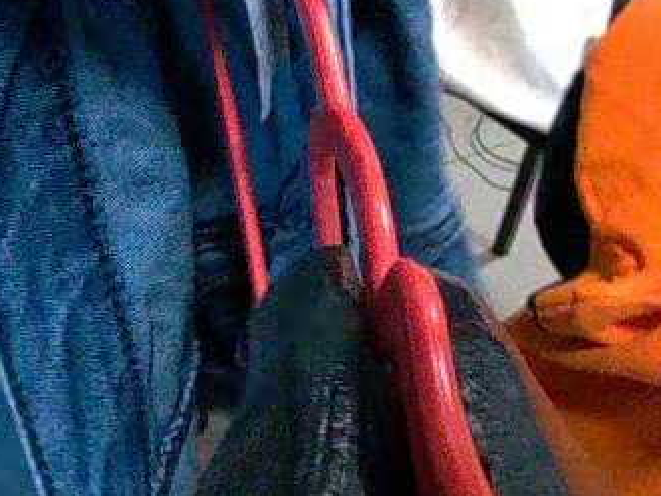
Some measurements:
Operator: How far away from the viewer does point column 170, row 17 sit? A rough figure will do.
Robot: ~7 inches
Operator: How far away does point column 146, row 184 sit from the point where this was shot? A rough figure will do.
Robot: ~8 inches
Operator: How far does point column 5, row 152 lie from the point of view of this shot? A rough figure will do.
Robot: ~7 inches
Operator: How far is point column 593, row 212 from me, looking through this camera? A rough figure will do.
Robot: ~12 inches
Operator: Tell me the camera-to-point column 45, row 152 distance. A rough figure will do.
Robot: ~7 inches
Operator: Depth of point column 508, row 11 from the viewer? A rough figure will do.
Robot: ~14 inches
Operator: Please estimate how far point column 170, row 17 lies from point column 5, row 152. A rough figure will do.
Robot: ~2 inches
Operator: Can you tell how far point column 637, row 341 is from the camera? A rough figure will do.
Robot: ~10 inches
